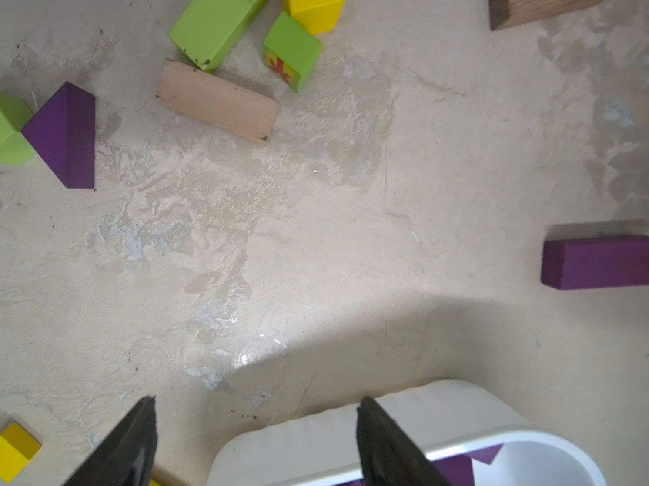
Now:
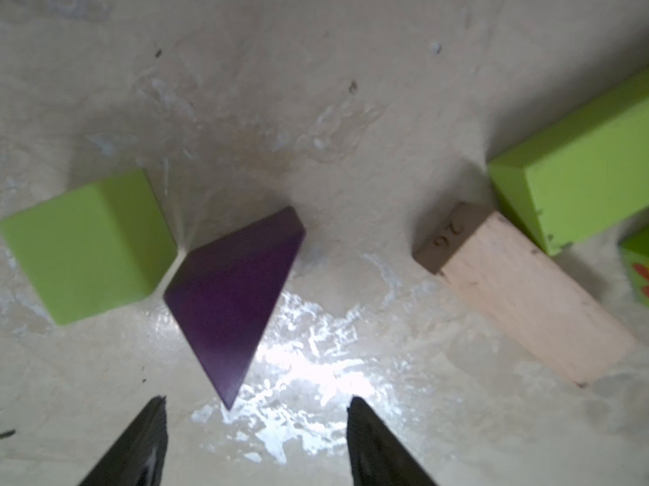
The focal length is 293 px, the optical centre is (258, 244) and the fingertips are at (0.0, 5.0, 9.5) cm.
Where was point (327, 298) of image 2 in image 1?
[130, 143]
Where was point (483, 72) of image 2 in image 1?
[153, 6]
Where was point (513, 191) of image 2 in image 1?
[180, 48]
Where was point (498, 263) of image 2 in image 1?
[180, 81]
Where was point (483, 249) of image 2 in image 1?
[169, 77]
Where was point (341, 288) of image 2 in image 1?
[135, 134]
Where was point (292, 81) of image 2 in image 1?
[75, 39]
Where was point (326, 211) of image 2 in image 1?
[111, 94]
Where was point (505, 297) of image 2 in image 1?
[195, 98]
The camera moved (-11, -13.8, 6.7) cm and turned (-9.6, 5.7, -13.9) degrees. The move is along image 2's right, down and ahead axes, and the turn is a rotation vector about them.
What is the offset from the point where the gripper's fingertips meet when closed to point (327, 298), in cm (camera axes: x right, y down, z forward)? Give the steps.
Same point in image 1: (130, 143)
Lens distortion: small
With the camera's turn undone = (130, 143) rotated by (9.6, -5.7, 13.9) degrees = (119, 41)
Disparity in y = 41 − 298 = -257 px
Pixels from centre = 41 − 244 = -203 px
Depth = (focal length × move down − pixels from centre × move ahead) ÷ disparity = (293 × (-13.8) − (-203) × 6.7) ÷ (-257) = (-4043.4 − (-1360.1)) ÷ (-257) = -2683.3 ÷ (-257) = 10.4 cm
Right of the camera = (x − centre x) × depth ÷ focal length = (327 − 258) × 10.4 ÷ 293 = 2.4 cm
Down from the camera = (y − centre y) × depth ÷ focal length = (298 − 244) × 10.4 ÷ 293 = 1.9 cm
From the fingertips = (right, down, depth) − fingertips = (2.4, 1.9, 10.4) − (0.0, 5.0, 9.5) = (2.4, -3.1, 0.9) cm
If I closed now, would that point be between the fingertips? no
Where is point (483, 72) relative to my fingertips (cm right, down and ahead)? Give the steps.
Same point in image 1: (153, 6)
Lens distortion: small
With the camera's turn undone = (153, 6) rotated by (9.6, -5.7, 13.9) degrees = (178, -129)
Disparity in x = 178 − 483 = -305 px
Pixels from centre = 178 − 258 = -80 px
Depth = (focal length × move right − pixels from centre × move ahead) ÷ disparity = (293 × (-11) − (-80) × 6.7) ÷ (-305) = (-3223 − (-536)) ÷ (-305) = -2687 ÷ (-305) = 8.8 cm
Right of the camera ≈ 6.8 cm
Down from the camera ≈ -4.9 cm
From the fingertips = (right, down, depth) − fingertips = (6.8, -4.9, 8.8) − (0.0, 5.0, 9.5) = (6.8, -9.9, -0.7) cm
If I closed now, would that point be between the fingertips? no
